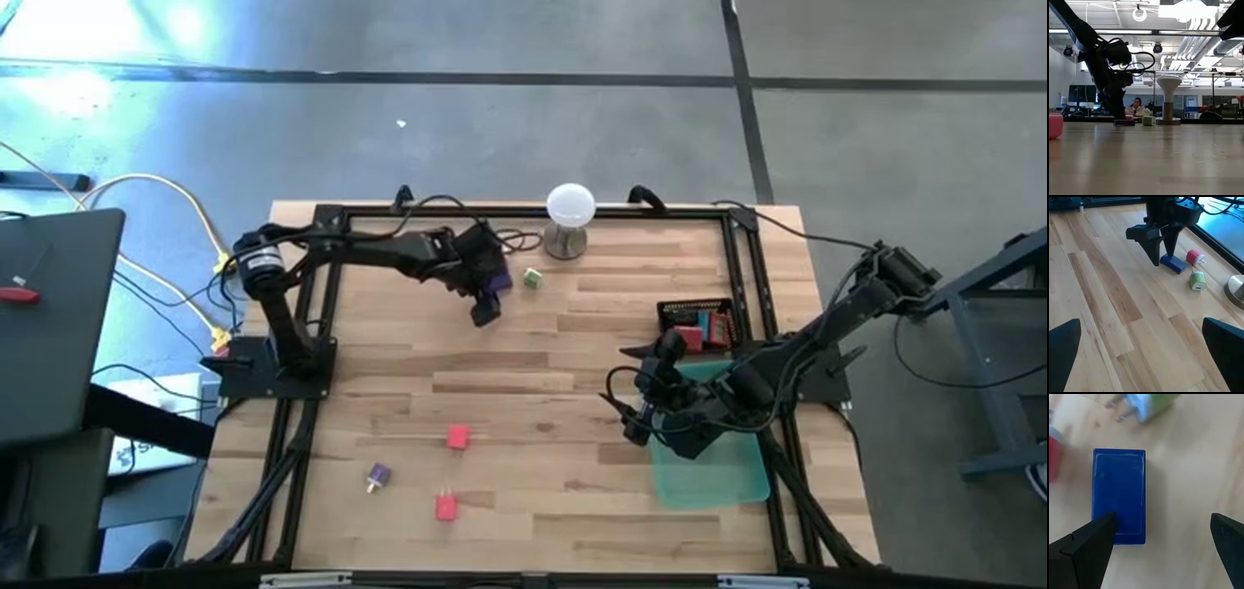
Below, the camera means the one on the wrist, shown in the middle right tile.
What's the sideways correction so the jaws line up with the green plug located at (1198, 281) (inches)?
The lateral offset of the green plug located at (1198, 281) from the gripper fingertips is 5.5 inches right.
Tell me whether the jaws would still fall short of the green plug located at (1198, 281) once pushed 20 inches along their axis. Return a boolean.
False
